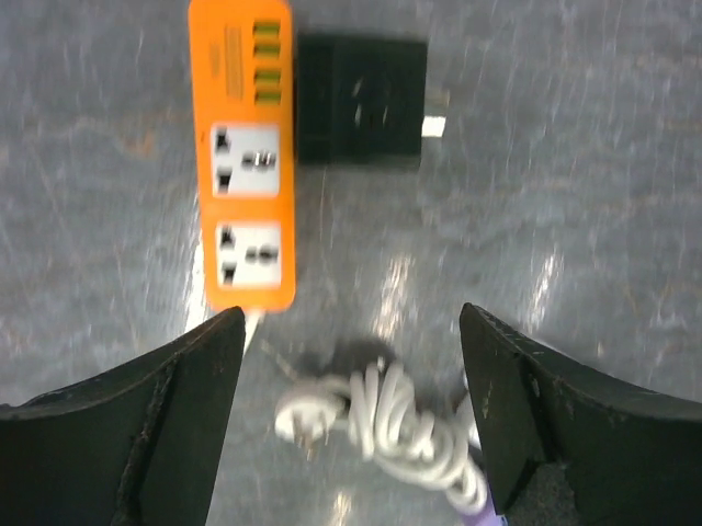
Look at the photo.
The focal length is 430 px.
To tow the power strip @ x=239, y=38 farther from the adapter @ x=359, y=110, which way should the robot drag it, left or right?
left
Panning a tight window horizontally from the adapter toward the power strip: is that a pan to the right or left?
left
